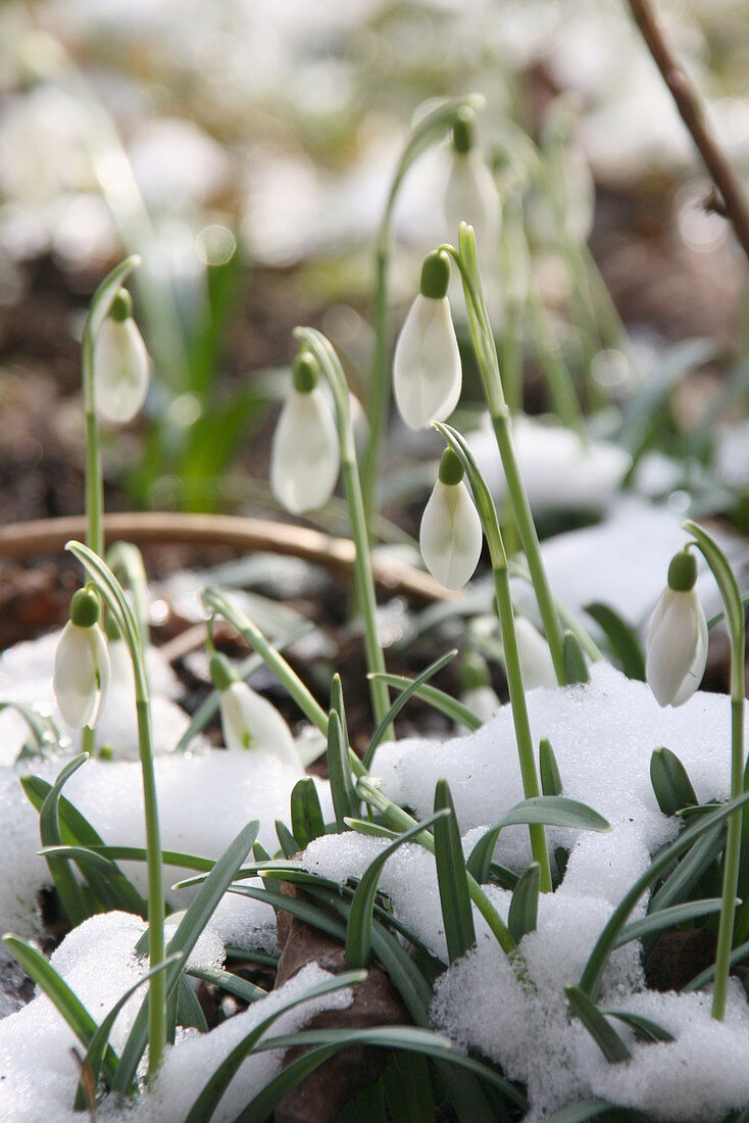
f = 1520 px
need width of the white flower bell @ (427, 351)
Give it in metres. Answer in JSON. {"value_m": 0.011}
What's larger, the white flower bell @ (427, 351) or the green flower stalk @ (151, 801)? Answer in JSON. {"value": "green flower stalk"}
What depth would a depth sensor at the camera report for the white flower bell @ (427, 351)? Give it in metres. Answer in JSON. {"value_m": 0.255}
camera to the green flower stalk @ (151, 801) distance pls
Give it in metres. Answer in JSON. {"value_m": 0.225}
